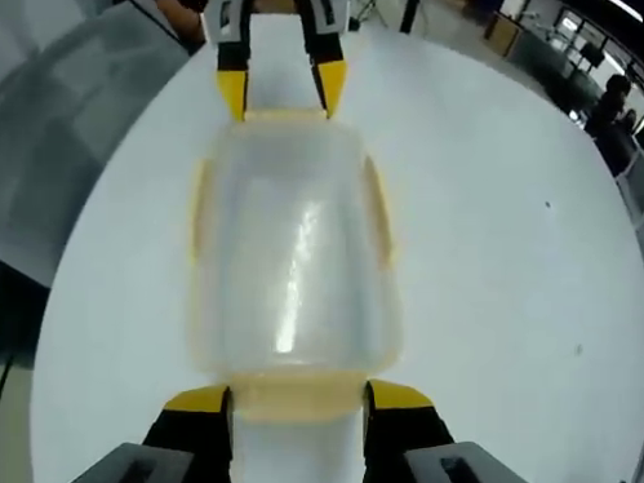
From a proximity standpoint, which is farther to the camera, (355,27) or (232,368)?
(355,27)

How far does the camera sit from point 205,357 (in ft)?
0.555

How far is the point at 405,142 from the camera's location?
0.296 metres

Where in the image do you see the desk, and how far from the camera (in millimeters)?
(498,260), 242 millimeters

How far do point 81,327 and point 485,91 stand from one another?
0.735 m

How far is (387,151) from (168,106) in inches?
11.13

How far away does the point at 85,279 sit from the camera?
176 millimetres

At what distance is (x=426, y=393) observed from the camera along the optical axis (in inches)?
6.97

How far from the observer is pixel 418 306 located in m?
0.208

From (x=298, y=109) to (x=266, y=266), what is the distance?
20.9 centimetres

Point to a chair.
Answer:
(45, 129)

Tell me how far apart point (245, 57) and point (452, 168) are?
0.249m

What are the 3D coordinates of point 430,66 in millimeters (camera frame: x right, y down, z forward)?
(223, -347, 432)

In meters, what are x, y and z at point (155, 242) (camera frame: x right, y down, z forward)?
(-0.142, -0.001, 0.203)

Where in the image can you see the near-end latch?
(298,391)

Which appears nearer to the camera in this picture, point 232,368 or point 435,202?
point 232,368

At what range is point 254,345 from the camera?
15.9 centimetres

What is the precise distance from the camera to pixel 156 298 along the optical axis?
0.597 feet

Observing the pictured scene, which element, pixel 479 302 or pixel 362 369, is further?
pixel 479 302

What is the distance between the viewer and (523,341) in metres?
0.205
